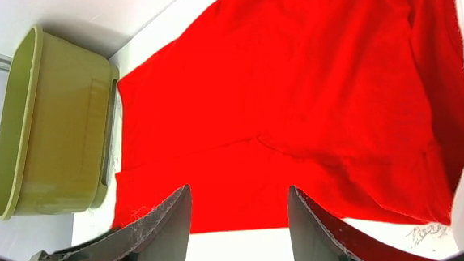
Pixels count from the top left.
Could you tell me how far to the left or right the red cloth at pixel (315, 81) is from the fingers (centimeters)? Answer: About 7.8 centimetres right, I think.
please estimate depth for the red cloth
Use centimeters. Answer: Approximately 32.5 centimetres.
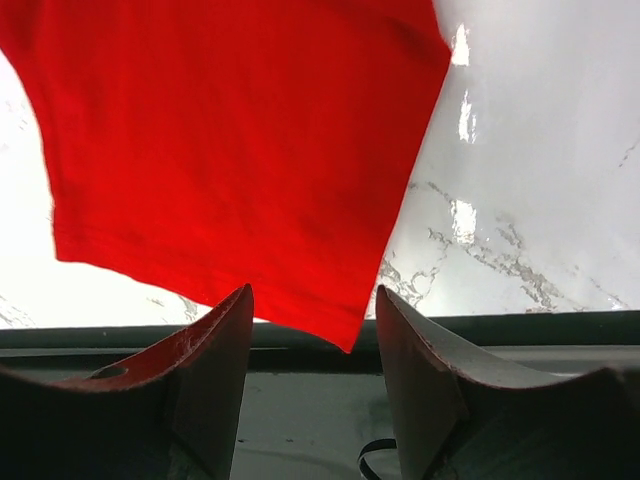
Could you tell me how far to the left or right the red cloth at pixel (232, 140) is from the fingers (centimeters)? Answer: About 3.4 centimetres left, I think.
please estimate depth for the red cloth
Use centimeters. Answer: Approximately 16.5 centimetres.
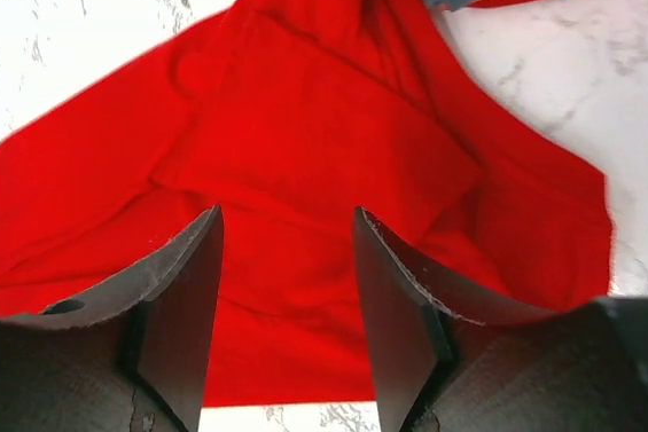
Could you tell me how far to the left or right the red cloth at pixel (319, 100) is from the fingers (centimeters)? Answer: About 1.8 centimetres right, I think.
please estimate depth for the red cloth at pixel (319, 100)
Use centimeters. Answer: Approximately 26.2 centimetres.
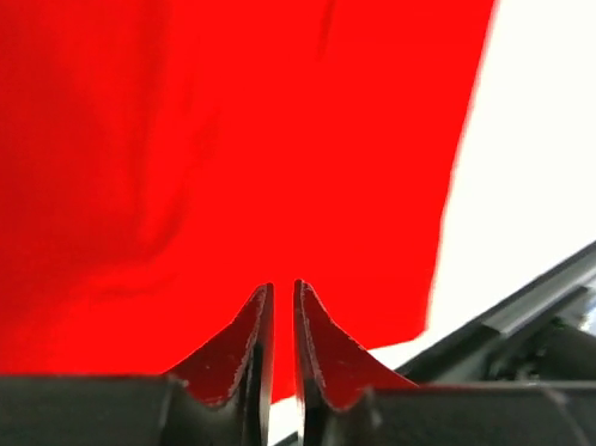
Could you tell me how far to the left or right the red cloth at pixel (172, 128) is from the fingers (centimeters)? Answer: About 3.6 centimetres left, I think.
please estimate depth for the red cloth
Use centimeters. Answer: Approximately 15.7 centimetres.
